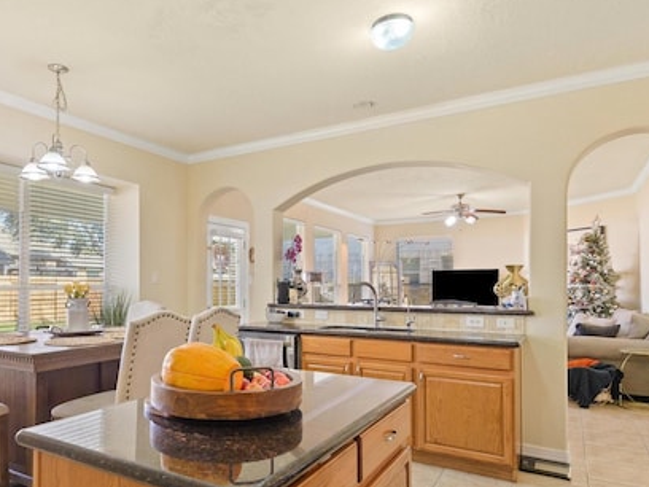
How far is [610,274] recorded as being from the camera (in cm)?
746

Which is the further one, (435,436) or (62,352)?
(435,436)

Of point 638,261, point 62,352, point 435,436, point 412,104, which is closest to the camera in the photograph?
point 62,352

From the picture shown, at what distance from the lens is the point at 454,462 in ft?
10.6

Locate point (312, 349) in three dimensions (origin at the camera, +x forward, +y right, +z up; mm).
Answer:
(3596, -104, -803)

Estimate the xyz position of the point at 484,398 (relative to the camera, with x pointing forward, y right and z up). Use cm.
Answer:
(311, 97, -98)

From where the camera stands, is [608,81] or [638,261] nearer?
[608,81]

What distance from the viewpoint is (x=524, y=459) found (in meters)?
3.35

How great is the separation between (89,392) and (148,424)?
2.09 m

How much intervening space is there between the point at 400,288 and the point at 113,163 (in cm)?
330

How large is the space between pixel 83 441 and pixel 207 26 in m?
2.25

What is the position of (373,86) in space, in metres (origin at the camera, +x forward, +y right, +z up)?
(3.45, 0.30, 1.06)

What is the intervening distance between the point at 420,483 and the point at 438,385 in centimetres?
61

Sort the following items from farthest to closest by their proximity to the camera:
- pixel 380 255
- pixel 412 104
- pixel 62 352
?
pixel 380 255
pixel 412 104
pixel 62 352

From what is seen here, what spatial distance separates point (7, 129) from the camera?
3219 mm

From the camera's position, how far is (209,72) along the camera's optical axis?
309cm

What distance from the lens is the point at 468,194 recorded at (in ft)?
25.3

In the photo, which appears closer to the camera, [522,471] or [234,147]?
[522,471]

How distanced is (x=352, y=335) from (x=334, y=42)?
1917 mm

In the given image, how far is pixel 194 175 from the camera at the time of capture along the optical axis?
493 centimetres

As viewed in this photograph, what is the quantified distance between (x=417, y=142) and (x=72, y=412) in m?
3.10

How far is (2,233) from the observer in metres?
3.35

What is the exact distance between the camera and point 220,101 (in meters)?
3.55
